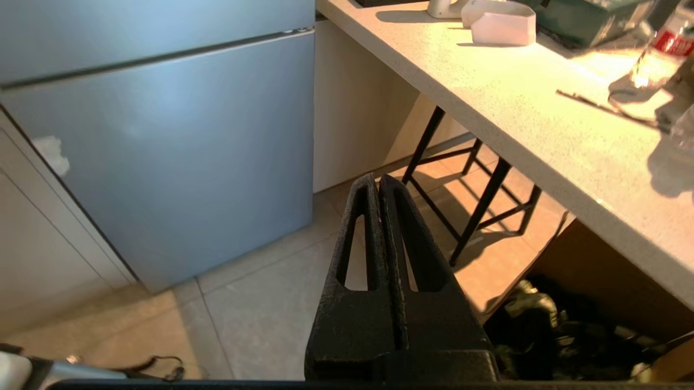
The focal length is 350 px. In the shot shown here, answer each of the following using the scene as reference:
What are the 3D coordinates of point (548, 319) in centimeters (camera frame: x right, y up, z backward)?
(58.3, -36.0, -100.3)

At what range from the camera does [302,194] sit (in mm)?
1220

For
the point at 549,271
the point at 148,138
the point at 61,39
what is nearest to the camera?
the point at 61,39

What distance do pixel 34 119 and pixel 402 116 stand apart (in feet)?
3.566

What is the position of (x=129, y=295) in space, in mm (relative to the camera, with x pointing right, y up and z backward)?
(-755, -347, -1209)

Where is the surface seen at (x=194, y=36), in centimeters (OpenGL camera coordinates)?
(-30.0, 31.4, -68.5)

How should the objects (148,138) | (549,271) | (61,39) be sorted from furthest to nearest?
(549,271) → (148,138) → (61,39)

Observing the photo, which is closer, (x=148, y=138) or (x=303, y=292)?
(x=148, y=138)

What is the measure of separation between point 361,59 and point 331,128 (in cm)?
24.2

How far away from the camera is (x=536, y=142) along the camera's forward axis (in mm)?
511

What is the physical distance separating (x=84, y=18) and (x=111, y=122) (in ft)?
0.661

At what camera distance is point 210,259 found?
1195 millimetres

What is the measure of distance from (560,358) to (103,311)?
142.9cm

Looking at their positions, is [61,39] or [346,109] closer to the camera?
[61,39]

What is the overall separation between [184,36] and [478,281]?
1198mm

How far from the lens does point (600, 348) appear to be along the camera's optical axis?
95.3cm

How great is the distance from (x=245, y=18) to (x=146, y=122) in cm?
30.4

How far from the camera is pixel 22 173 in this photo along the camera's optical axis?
76.6cm

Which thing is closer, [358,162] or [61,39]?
[61,39]

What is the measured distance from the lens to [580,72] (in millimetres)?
659

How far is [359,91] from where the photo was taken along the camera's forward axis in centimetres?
114.5

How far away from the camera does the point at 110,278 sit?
115.7 cm

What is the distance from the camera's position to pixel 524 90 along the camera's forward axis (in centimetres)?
60.4
